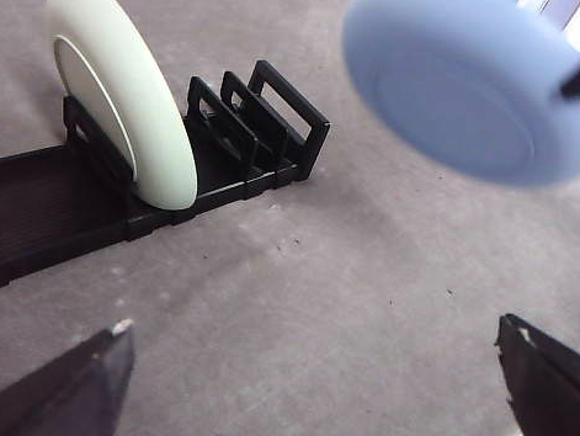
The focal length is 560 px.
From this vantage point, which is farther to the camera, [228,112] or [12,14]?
[12,14]

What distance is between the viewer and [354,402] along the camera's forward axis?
44.7cm

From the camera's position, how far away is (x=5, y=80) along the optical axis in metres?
0.588

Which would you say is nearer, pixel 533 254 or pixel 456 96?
pixel 456 96

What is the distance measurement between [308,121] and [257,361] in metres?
0.250

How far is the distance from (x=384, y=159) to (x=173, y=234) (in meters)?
0.307

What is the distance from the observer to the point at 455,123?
410 mm

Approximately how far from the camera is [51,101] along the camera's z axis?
589mm

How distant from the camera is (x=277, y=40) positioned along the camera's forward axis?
827mm

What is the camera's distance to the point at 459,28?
339mm

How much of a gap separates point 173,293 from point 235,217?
112 millimetres

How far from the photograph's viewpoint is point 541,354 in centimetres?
9.9

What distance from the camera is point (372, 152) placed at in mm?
703

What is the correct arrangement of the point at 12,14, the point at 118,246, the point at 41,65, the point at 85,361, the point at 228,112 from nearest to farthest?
the point at 85,361 → the point at 118,246 → the point at 228,112 → the point at 41,65 → the point at 12,14

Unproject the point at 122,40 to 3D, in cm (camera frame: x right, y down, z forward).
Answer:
(-10.7, -11.4, 36.2)

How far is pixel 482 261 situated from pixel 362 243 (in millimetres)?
146

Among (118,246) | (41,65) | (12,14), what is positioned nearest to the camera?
(118,246)

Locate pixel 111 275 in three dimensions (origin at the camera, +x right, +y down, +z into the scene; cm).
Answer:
(-14.5, 4.6, 46.5)

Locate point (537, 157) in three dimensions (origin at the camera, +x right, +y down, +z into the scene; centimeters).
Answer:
(17.1, -4.2, 37.8)

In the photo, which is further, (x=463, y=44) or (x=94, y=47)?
(x=94, y=47)

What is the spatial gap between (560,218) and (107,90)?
1.969ft

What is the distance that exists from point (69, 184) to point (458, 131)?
340mm

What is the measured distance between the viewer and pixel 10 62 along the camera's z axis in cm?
61.1
